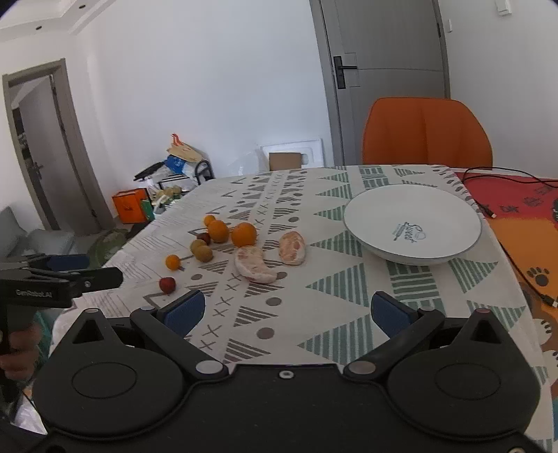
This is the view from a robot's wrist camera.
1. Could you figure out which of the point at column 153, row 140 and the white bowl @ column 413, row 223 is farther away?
the point at column 153, row 140
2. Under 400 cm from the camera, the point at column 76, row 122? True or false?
true
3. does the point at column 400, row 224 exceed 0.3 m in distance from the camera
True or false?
true
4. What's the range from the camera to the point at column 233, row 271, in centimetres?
36.8 cm
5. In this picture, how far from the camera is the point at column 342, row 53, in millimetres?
1417 mm
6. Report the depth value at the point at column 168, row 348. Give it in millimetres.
62 mm
